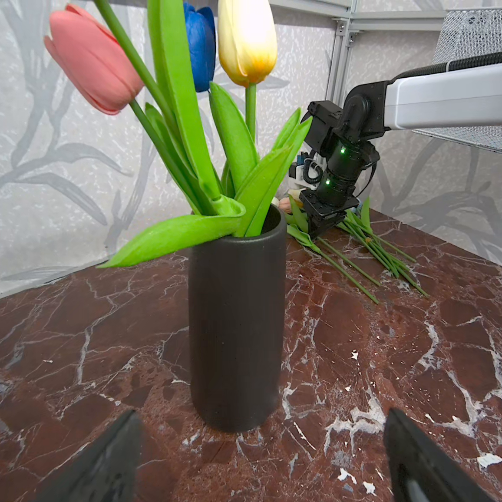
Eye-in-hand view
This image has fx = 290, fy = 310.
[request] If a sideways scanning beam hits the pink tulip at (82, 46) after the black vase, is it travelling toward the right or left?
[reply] left
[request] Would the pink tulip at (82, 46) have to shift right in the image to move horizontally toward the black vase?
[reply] yes
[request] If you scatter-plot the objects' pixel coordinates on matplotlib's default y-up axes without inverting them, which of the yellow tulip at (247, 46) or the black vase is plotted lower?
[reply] the yellow tulip
